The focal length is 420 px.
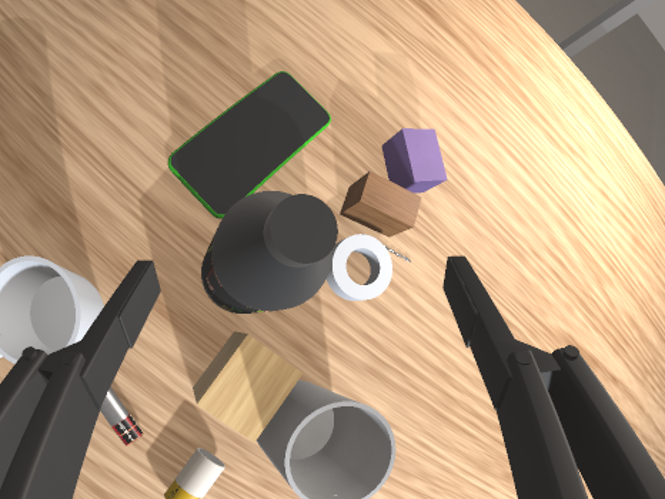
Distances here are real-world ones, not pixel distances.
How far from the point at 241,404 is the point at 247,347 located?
0.125 ft

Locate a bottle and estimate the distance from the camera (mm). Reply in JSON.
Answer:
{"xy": [250, 258], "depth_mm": 197}

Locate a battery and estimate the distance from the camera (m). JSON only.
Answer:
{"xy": [120, 419], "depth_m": 0.269}

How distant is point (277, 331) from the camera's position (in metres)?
0.342

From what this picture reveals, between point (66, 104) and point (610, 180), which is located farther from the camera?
point (610, 180)

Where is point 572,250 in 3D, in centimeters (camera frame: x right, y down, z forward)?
(31.5, 0.5, 49.3)

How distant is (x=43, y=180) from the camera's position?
0.289m

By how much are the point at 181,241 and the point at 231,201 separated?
0.053 metres

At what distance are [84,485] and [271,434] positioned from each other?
0.560 ft

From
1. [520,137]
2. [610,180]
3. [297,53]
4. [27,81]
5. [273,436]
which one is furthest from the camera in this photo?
[610,180]

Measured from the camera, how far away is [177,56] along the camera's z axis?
347 millimetres

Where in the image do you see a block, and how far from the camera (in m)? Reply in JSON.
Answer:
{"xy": [246, 385], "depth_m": 0.260}

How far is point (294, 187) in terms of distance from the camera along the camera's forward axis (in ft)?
1.210

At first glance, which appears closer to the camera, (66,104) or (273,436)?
(273,436)

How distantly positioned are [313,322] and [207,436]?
13.1cm

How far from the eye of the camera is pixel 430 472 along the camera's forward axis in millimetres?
369

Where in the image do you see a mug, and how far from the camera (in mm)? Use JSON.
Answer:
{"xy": [328, 451], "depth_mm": 322}

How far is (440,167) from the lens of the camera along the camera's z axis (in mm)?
378

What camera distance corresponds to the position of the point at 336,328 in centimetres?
36.1

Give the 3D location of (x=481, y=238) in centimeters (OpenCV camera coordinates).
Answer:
(16.1, -1.0, 43.6)

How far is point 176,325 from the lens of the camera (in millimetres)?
314
